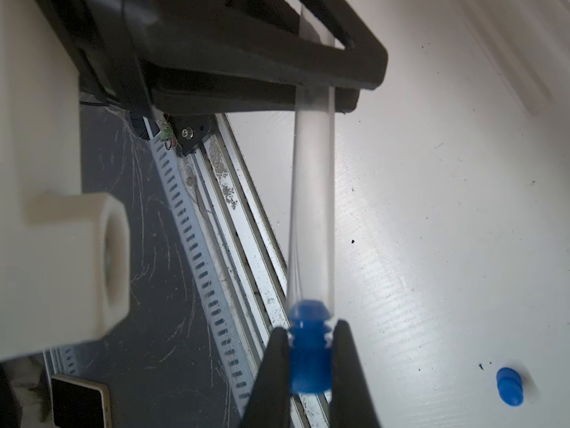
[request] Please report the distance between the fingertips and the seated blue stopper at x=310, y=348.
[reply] Around 0.5in
